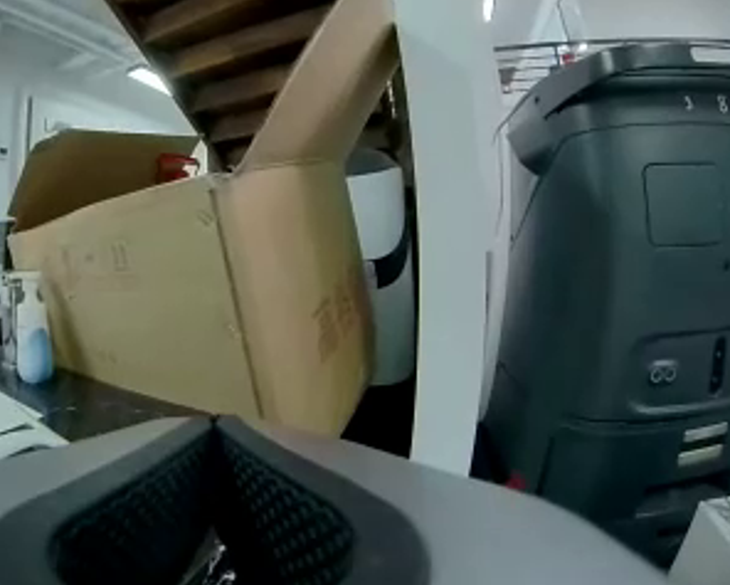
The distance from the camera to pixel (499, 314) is 1074 millimetres.
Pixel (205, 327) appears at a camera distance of 381 millimetres.
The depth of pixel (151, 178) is 767 millimetres.
